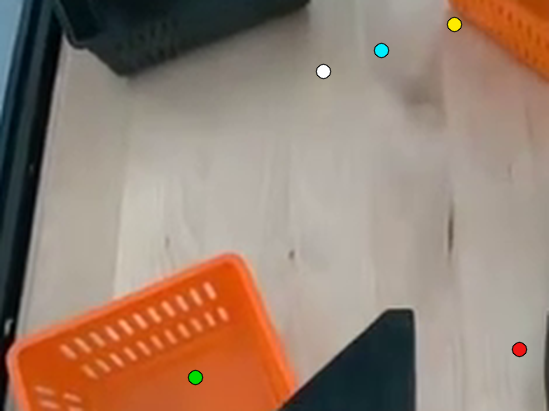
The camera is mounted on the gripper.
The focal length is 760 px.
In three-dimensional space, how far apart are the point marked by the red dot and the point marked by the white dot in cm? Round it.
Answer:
21
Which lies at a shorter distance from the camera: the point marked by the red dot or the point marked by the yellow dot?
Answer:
point marked by the red dot
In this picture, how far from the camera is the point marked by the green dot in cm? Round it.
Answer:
39
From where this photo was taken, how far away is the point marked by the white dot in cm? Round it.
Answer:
47
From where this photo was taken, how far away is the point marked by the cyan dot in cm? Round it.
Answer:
47
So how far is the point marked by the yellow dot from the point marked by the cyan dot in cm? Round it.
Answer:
5
